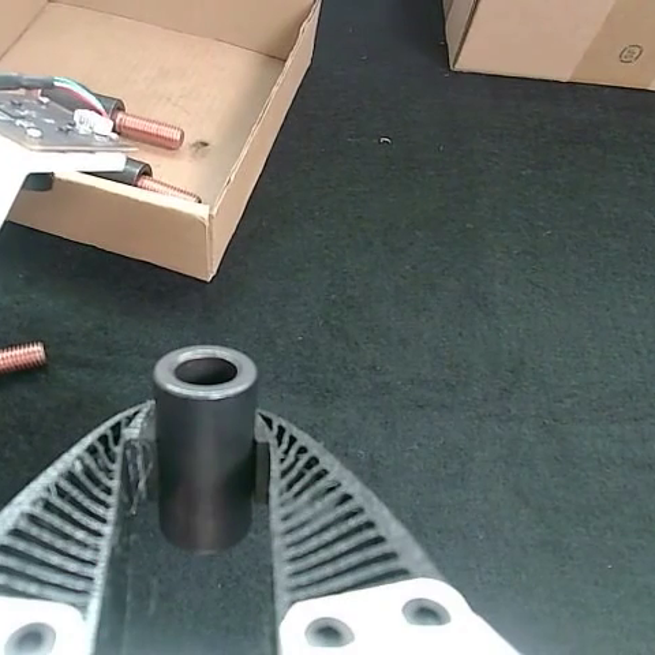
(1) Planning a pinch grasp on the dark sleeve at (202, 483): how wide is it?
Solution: 1.9 centimetres
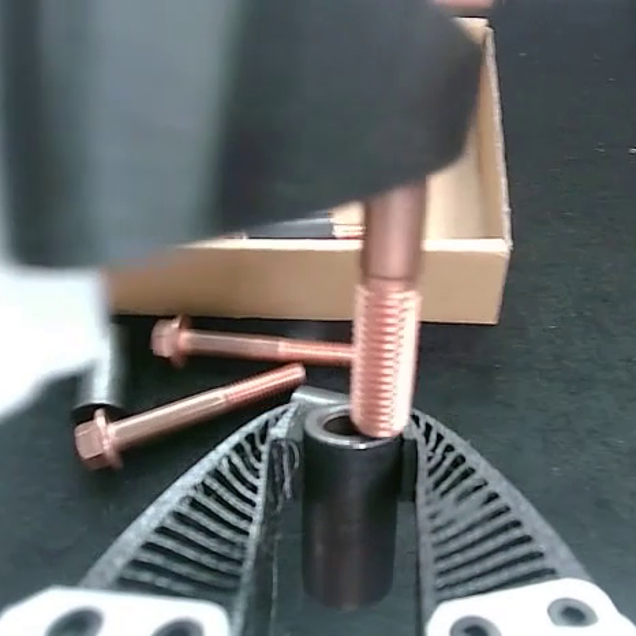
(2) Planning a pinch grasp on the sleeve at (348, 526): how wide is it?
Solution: 1.9 centimetres
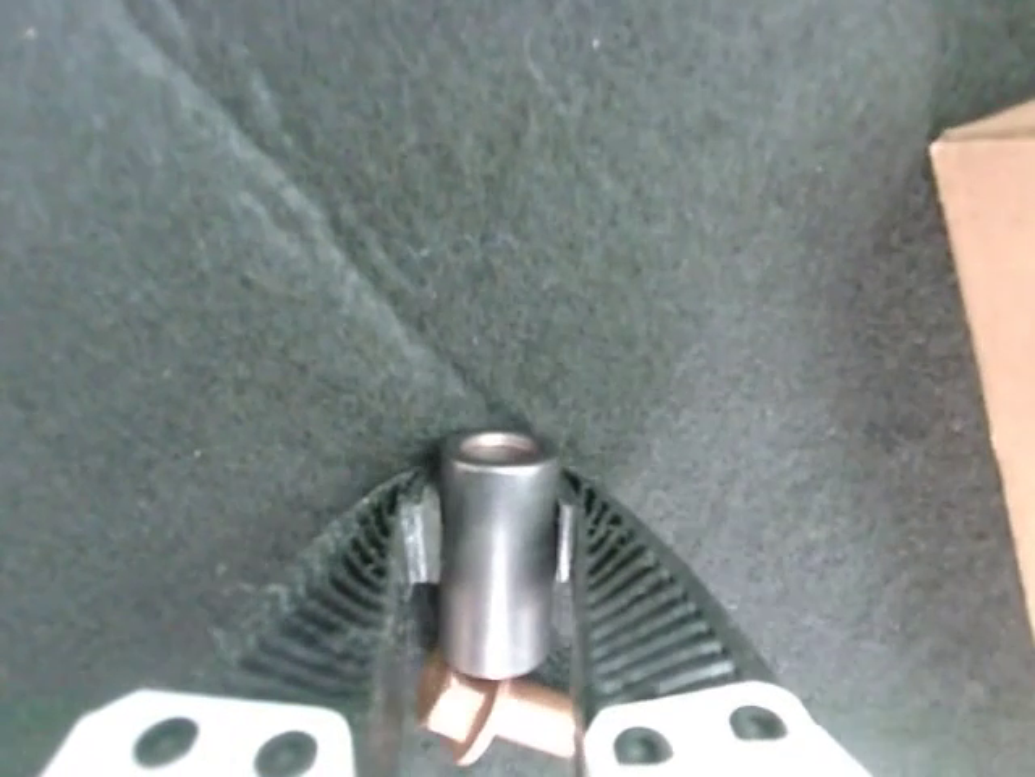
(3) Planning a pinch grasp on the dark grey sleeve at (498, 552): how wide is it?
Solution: 2.0 centimetres
